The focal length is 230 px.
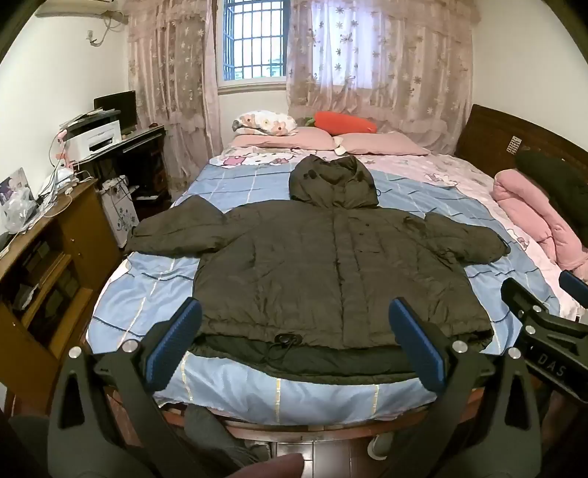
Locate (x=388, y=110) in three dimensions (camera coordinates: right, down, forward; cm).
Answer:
(77.2, -104.0, 151.6)

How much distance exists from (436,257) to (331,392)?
1.368ft

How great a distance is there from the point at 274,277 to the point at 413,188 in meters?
0.790

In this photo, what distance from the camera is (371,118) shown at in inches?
62.06

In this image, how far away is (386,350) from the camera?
312 millimetres

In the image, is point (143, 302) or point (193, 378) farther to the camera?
point (143, 302)

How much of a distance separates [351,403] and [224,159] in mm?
1259

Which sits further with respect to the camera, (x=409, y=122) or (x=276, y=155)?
(x=409, y=122)

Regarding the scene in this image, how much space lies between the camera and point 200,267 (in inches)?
18.40

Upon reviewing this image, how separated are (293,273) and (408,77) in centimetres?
185.9

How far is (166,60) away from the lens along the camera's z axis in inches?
46.25

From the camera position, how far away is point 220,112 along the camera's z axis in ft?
5.226

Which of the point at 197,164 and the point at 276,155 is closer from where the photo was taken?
the point at 276,155

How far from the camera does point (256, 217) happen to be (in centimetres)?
63.3

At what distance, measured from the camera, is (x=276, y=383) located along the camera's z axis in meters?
0.296

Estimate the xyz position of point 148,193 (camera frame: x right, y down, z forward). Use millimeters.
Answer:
(-1282, -393, 1683)

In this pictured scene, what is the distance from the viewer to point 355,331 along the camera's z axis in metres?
0.340

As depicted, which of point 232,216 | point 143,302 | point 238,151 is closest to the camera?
point 143,302

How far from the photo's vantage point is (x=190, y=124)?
4.875 ft

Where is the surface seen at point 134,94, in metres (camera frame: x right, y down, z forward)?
(-1.439, -1.280, 1.345)

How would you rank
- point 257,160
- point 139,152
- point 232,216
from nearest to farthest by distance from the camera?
point 232,216
point 257,160
point 139,152

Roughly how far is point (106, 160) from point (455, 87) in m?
2.880

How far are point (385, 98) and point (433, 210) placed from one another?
4.126 ft
